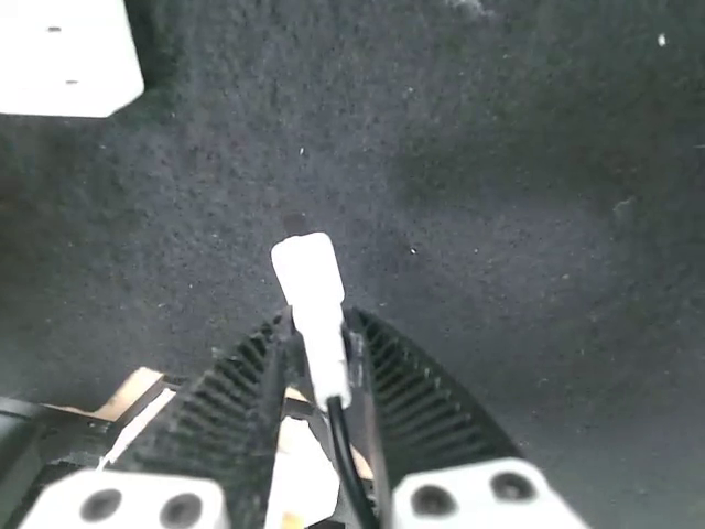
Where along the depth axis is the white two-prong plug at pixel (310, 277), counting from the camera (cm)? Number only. 12.2
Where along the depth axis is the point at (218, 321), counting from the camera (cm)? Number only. 19.0
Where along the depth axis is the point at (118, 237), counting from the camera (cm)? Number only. 17.2
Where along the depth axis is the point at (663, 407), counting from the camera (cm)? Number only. 18.5
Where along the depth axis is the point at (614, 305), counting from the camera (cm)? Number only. 16.1
